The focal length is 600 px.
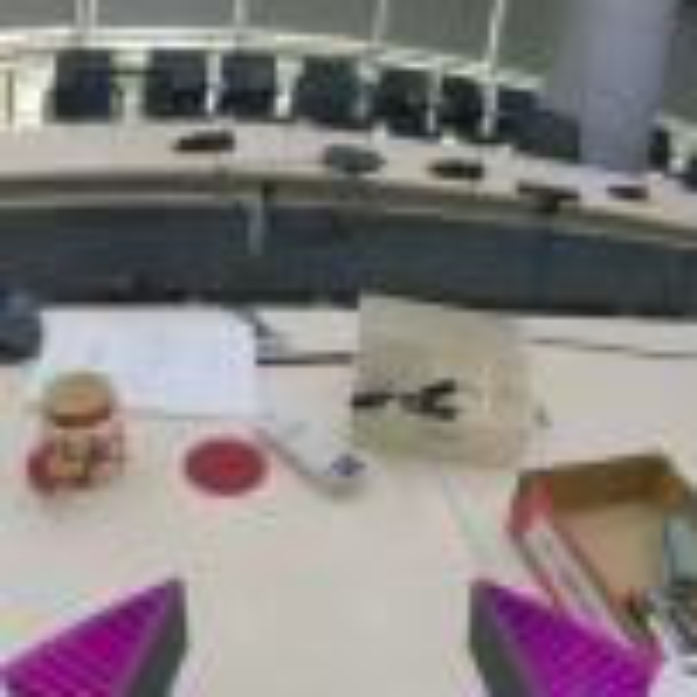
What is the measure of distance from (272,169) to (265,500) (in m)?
1.468

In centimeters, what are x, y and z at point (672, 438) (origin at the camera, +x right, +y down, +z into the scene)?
(49.2, 13.3, 81.2)

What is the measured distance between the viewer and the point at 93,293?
210.4 cm

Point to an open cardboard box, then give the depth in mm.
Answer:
(665, 576), 546 mm

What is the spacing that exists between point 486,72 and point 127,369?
6131 millimetres

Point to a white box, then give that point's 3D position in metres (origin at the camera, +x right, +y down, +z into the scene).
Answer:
[445, 362], at (0.120, 0.017, 0.743)

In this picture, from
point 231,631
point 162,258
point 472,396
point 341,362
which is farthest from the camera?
point 162,258

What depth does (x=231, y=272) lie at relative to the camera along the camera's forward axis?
2.247 metres

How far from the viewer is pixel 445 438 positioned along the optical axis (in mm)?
686

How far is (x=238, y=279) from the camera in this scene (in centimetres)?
225.8

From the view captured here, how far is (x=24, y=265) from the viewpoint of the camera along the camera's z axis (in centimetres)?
202.1

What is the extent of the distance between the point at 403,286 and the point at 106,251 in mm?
1110

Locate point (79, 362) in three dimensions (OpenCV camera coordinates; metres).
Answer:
(-0.354, 0.017, 0.739)

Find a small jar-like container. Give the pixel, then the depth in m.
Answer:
[79, 431], 0.532 m

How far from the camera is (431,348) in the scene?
74.2 centimetres

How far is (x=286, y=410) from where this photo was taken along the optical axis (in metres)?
0.744

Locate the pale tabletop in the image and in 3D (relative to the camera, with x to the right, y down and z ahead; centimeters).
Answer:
(320, 631), at (-2.3, 23.9, 47.1)

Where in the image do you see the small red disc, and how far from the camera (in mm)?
[224,465], 632 mm

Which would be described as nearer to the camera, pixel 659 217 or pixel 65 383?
pixel 65 383

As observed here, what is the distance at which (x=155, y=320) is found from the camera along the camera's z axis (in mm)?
857

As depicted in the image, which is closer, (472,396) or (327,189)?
(472,396)

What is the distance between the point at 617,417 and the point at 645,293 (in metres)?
2.187
